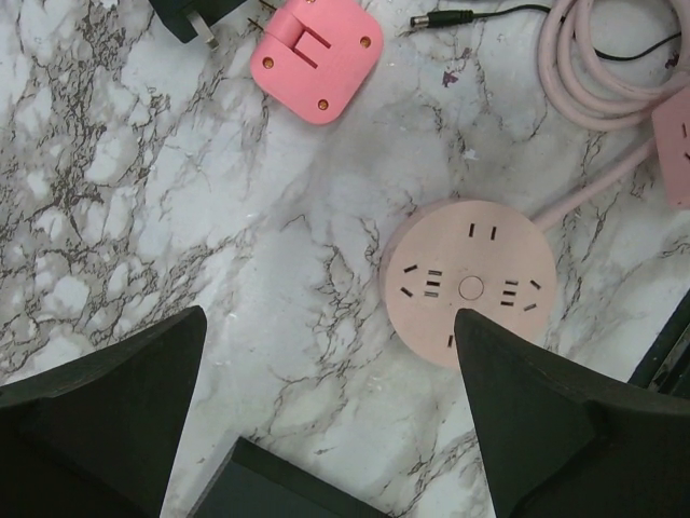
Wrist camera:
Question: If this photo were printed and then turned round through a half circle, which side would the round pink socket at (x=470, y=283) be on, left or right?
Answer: left

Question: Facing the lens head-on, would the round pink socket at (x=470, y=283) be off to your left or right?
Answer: left

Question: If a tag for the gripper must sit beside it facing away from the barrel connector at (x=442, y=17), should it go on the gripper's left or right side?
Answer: left

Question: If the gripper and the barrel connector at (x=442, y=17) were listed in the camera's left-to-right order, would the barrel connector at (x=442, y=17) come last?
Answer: yes

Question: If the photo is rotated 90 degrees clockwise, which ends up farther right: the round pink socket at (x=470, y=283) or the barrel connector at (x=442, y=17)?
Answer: the barrel connector

